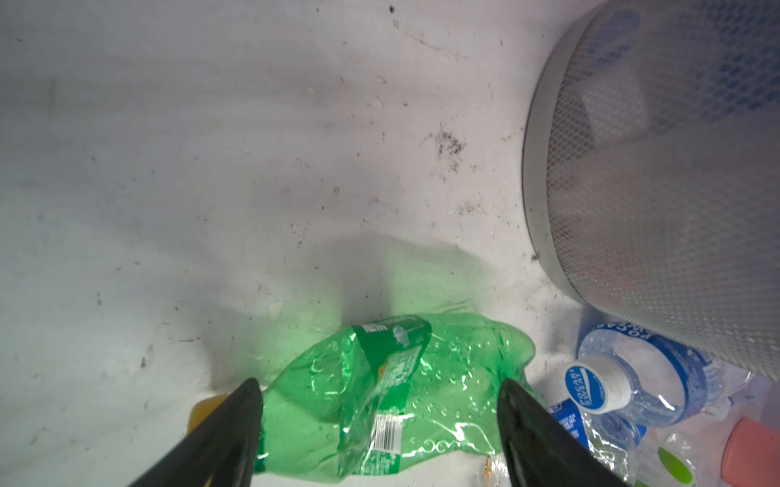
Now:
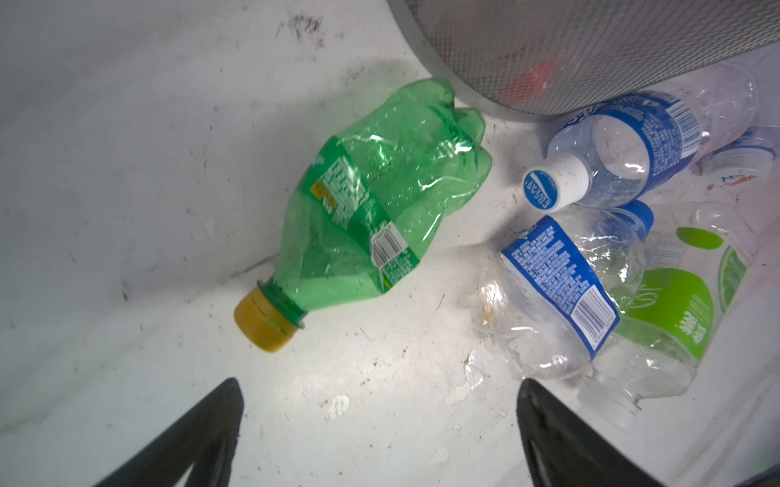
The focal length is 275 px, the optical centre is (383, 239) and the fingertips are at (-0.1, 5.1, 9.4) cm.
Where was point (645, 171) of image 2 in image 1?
[676, 414]
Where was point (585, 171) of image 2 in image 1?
[629, 392]
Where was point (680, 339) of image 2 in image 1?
out of view
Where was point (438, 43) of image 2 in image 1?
[557, 225]
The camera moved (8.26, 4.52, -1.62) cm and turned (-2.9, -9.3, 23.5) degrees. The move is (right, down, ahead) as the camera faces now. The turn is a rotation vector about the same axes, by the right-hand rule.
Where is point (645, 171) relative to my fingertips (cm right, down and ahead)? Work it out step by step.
Match in image 1: (676, 414)
Lens distortion: small
Without the rotation = (676, 414) rotated by (2.9, 9.3, -23.5) degrees = (842, 267)
Disparity in x = 842 - 645 = 197 px
Pixels from centre = 842 - 383 = 459 px
Depth = (focal length · move right - pixels from centre · move ahead) / disparity = (275 · 8.26 - 459 · (-1.62)) / 197 = (2271.5 - (-743.58)) / 197 = 3015.08 / 197 = 15.3 cm
Right of the camera ≈ 14.7 cm
Down from the camera ≈ -3.5 cm
Offset = (right, down, depth) - fingertips = (14.7, -3.5, 15.3) - (-0.1, 5.1, 9.4) = (14.8, -8.6, 5.9) cm
Between the fingers? no
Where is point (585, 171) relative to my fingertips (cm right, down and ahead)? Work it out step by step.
Match in image 1: (629, 392)
Lens distortion: small
Without the rotation = (629, 392) rotated by (2.9, 9.3, -23.5) degrees = (767, 264)
Disparity in x = 767 - 585 = 182 px
Pixels from centre = 767 - 383 = 384 px
Depth = (focal length · move right - pixels from centre · move ahead) / disparity = (275 · 8.26 - 384 · (-1.62)) / 182 = (2271.5 - (-622.08)) / 182 = 2893.58 / 182 = 15.9 cm
Right of the camera ≈ 11.7 cm
Down from the camera ≈ -3.7 cm
Offset = (right, down, depth) - fingertips = (11.7, -3.7, 15.9) - (-0.1, 5.1, 9.4) = (11.8, -8.8, 6.5) cm
Between the fingers? no
